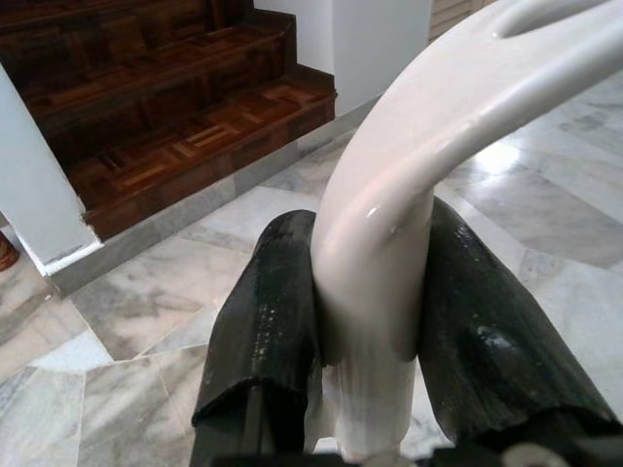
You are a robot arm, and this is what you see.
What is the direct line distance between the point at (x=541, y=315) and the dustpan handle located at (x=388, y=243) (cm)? Roughly 2.9 centimetres.
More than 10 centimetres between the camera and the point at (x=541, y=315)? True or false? False
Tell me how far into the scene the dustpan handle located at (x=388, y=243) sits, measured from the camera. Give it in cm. About 5.8 centimetres from the camera.
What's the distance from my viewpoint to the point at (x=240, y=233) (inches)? About 44.3 inches.
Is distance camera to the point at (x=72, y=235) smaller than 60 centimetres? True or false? False
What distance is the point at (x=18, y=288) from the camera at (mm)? The depth is 1022 millimetres.
